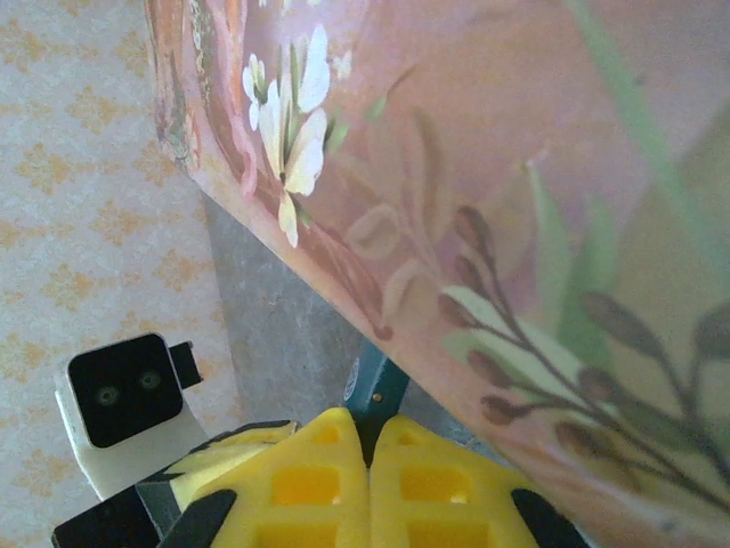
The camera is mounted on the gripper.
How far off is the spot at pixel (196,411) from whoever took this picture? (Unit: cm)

61.5

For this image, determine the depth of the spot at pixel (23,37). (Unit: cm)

51.4

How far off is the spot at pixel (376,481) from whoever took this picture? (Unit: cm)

6.2

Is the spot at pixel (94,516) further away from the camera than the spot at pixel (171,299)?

no

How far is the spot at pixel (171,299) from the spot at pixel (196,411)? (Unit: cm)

15.9

